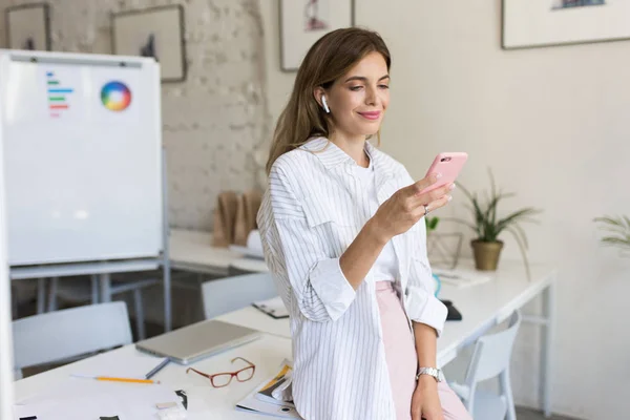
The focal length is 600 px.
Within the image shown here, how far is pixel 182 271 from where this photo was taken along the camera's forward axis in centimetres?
366

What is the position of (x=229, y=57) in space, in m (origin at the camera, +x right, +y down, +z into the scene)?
(-0.49, -0.87, 3.46)

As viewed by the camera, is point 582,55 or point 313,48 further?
point 582,55

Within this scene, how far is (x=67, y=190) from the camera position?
262 centimetres

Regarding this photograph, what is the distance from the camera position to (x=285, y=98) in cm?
317

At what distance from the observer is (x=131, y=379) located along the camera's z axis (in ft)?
4.62

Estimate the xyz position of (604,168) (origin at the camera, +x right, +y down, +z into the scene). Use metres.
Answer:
(1.14, -0.16, 2.37)

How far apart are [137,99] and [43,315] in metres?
1.29

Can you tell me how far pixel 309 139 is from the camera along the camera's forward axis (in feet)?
4.50

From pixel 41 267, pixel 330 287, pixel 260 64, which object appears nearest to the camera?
pixel 330 287

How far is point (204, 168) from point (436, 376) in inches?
102

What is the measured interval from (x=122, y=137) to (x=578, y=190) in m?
1.95

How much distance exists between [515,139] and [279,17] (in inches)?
53.5

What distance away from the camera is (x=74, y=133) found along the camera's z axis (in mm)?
2613

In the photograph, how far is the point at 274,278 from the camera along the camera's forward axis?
1.29 meters

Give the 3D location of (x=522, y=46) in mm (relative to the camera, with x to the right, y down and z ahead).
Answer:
(845, -665, 2461)

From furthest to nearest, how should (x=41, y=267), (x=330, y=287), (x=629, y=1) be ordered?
(x=41, y=267) > (x=629, y=1) > (x=330, y=287)

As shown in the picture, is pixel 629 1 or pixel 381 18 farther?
pixel 381 18

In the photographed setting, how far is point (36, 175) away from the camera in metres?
2.57

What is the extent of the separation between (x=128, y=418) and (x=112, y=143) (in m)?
1.72

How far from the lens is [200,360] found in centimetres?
156

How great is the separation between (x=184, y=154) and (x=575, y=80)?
7.50ft

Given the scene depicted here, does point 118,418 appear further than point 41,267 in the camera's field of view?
No
